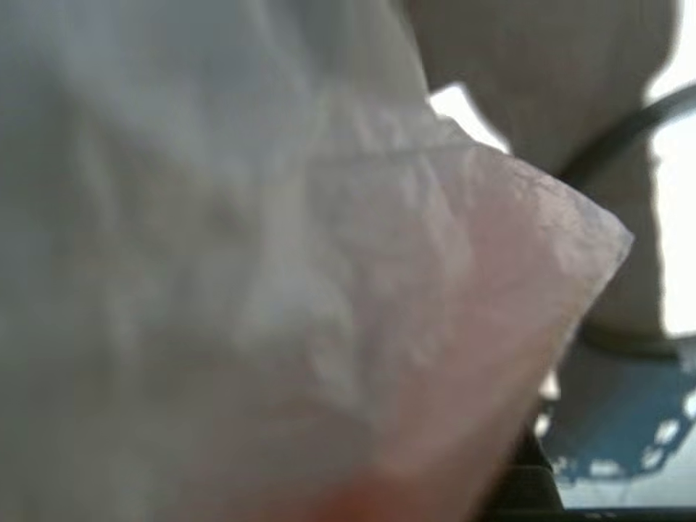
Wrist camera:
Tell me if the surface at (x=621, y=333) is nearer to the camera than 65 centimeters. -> yes
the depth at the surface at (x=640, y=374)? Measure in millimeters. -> approx. 459 millimeters
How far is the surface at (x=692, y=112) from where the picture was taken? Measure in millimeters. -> approx. 300 millimeters
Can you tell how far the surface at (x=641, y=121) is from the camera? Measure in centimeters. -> approx. 30.8 centimeters
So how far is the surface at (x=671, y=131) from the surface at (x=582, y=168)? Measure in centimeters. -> approx. 5.9 centimeters
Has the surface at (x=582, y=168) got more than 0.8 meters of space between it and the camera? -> no
